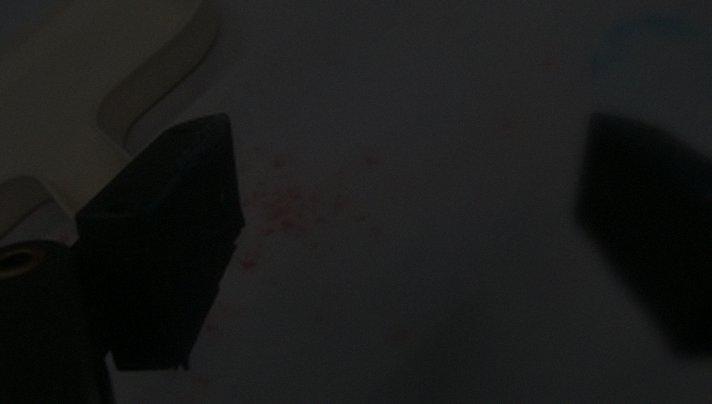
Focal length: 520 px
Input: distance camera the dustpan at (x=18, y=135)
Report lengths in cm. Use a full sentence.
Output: The dustpan at (x=18, y=135) has a depth from the camera of 21.7 cm.
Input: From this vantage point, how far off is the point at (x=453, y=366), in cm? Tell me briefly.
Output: The point at (x=453, y=366) sits 13.5 cm from the camera.
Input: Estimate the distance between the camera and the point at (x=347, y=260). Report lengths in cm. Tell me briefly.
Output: The camera depth at the point at (x=347, y=260) is 15.6 cm.
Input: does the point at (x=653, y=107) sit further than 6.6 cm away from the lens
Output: Yep.
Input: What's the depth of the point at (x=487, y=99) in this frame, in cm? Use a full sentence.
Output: Relative to the camera, the point at (x=487, y=99) sits at a depth of 17.2 cm.
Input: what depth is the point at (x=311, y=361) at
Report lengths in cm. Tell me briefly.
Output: The point at (x=311, y=361) is at a depth of 14.5 cm.
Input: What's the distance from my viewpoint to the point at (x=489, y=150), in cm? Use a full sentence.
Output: The point at (x=489, y=150) lies at roughly 16.3 cm from the camera.
